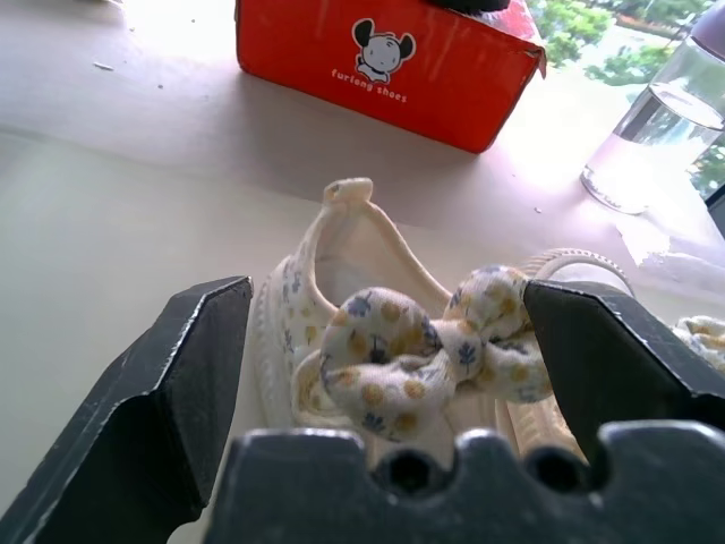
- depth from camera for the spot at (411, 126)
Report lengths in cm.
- 34.4 cm
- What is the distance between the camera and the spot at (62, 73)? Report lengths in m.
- 0.271 m
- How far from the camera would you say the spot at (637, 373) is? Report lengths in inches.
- 2.6 in
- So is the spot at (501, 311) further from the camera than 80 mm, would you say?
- Yes
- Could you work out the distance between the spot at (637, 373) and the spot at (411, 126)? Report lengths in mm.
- 306 mm
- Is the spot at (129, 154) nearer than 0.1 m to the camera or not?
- No
